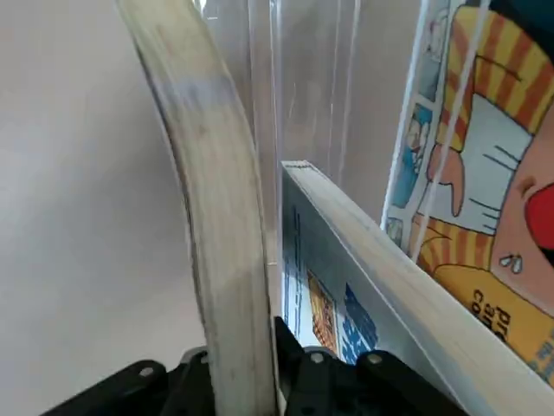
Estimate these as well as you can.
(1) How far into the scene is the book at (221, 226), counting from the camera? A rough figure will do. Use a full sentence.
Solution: Along the camera's viewing axis, the book at (221, 226) is 9 cm out.
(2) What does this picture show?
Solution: A close view from a gripper with black fingers around a book seen edge-on, with another book and a colourful cartoon cover beside clear plastic.
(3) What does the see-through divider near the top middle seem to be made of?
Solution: It seems to be made of clear plastic.
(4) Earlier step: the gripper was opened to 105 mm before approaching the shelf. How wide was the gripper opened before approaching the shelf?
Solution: 105 mm
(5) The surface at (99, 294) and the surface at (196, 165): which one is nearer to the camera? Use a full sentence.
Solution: The nearer to the camera, of the surface at (99, 294) and the surface at (196, 165), is the surface at (196, 165).
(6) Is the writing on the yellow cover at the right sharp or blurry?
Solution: Somewhat blurry
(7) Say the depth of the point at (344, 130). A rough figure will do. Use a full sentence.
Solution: The point at (344, 130) is at a depth of 32 cm.
